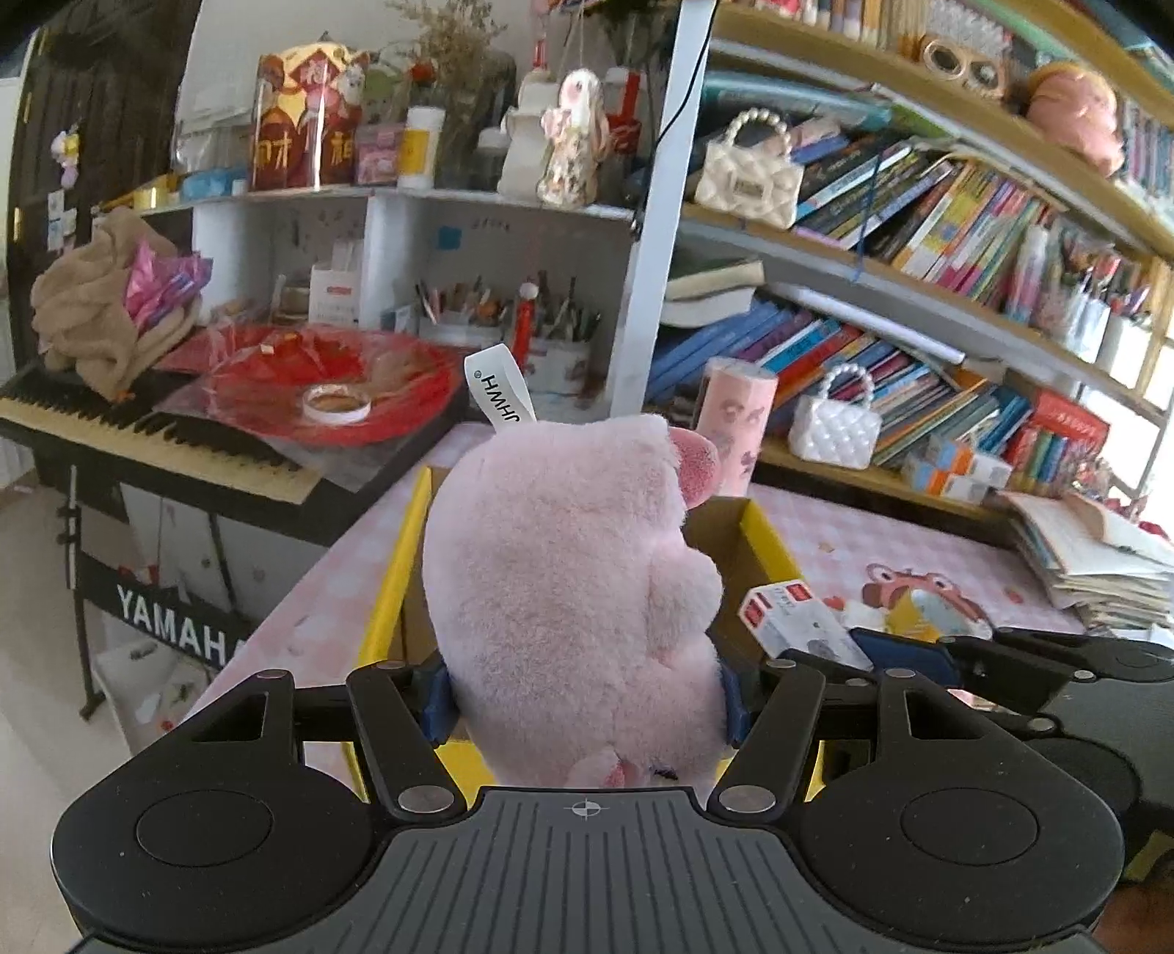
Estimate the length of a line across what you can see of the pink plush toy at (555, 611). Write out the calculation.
Physical size: about 6.3 cm
Opposite edges: (429, 618), (720, 604)
Size in pixels = sqrt((720 - 429)^2 + (618 - 604)^2) = 291 px
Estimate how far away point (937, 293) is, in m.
0.58
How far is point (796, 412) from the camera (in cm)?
71.0
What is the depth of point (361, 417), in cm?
55.5
